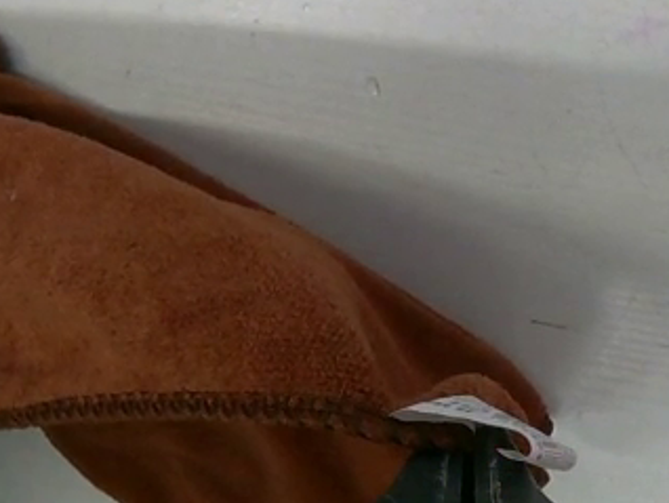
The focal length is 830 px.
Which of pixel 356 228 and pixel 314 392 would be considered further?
pixel 356 228

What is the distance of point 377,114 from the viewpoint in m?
0.237

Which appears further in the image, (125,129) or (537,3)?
(125,129)

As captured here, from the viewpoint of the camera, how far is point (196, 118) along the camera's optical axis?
262 mm

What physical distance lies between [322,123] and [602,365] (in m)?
0.106

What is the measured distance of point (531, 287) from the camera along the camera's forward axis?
231 millimetres

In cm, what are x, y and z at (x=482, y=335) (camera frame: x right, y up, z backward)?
(4.4, -2.5, -24.1)

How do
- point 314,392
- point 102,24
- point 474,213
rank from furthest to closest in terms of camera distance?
point 102,24
point 474,213
point 314,392

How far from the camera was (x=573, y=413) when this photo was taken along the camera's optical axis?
23.5cm

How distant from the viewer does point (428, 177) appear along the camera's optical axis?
0.774 feet

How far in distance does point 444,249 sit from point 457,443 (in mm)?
117

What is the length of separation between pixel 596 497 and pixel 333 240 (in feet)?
0.367

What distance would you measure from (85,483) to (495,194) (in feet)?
0.644

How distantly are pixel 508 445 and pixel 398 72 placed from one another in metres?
0.132

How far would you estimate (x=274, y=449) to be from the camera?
0.285 m

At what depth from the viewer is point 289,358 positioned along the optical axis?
161 millimetres

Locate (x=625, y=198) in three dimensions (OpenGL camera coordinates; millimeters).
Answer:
(77, 14, -214)

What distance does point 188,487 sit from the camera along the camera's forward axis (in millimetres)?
303

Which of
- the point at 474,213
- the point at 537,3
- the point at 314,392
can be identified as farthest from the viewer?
the point at 474,213

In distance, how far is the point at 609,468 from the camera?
235 millimetres

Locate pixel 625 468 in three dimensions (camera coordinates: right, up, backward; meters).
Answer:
(0.086, -0.064, -0.233)

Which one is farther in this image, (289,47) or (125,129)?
(125,129)

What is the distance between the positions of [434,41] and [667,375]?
0.368 ft
